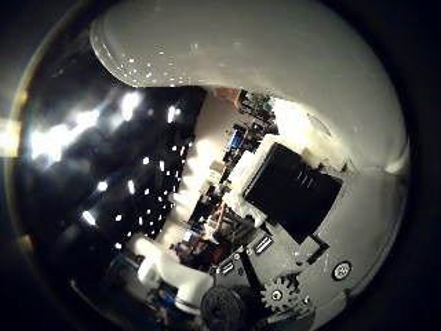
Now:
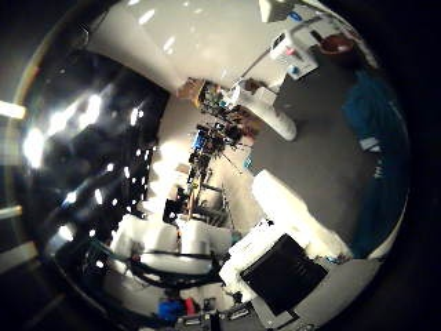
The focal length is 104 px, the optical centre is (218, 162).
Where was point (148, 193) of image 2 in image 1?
[180, 186]
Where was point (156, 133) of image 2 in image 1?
[192, 130]
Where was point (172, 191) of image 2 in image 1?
[204, 187]
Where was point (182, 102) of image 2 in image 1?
[221, 102]
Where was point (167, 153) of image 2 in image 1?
[202, 150]
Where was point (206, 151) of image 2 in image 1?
[241, 151]
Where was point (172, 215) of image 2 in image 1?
[202, 220]
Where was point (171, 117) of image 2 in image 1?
[208, 116]
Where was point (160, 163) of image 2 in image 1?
[195, 159]
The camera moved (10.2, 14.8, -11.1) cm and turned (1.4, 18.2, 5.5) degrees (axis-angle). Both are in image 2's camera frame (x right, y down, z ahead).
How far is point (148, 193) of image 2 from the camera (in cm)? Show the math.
In image 1: (180, 186)
Lens distortion: too large to triangulate
Depth by eye ≈ 590.9 cm
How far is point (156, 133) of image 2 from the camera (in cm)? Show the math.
In image 1: (192, 130)
Lens distortion: too large to triangulate
Depth by eye ≈ 538.7 cm
